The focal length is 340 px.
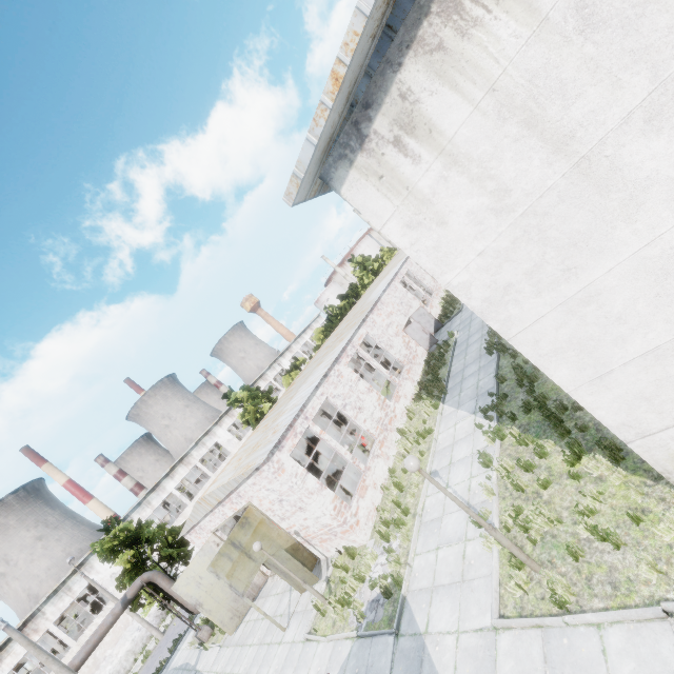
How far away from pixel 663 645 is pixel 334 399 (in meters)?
12.3

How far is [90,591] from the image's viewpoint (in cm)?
4419

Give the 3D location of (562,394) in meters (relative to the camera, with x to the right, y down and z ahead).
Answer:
(6.44, 1.64, 9.60)

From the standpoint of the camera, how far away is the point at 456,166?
4.59 metres

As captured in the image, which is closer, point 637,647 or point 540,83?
point 540,83

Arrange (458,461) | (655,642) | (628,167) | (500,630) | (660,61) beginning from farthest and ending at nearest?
1. (458,461)
2. (500,630)
3. (655,642)
4. (628,167)
5. (660,61)

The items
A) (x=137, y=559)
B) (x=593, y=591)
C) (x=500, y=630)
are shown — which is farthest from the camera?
(x=137, y=559)

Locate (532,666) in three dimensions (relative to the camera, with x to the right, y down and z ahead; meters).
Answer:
(3.30, 5.57, 5.70)

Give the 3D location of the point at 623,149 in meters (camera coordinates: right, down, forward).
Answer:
(3.31, -2.17, 3.89)

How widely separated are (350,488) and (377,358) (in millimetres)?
22223

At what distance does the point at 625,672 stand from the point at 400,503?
8.06 metres

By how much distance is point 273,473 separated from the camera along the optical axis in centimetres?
1268

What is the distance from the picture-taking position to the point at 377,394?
17.9m

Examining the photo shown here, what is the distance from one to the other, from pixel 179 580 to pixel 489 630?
633 inches

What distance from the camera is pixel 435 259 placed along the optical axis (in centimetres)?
531

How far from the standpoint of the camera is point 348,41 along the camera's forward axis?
3877mm

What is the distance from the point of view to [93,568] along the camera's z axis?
32531 mm

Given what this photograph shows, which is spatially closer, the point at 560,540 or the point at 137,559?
the point at 560,540

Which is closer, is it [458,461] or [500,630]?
[500,630]

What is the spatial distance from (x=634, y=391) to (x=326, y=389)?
12211 mm

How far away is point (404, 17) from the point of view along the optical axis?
404 centimetres

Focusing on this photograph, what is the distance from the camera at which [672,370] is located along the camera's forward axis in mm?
4816

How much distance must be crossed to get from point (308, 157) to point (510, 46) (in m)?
2.65
